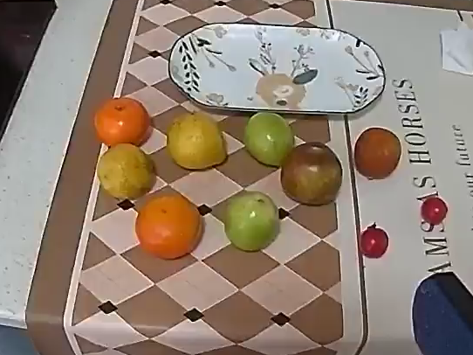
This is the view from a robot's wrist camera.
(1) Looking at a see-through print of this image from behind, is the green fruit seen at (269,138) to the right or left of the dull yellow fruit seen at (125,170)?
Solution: left
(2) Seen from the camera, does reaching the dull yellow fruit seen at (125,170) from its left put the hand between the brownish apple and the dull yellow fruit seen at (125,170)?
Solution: no
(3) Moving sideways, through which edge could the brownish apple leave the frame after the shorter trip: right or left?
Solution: right
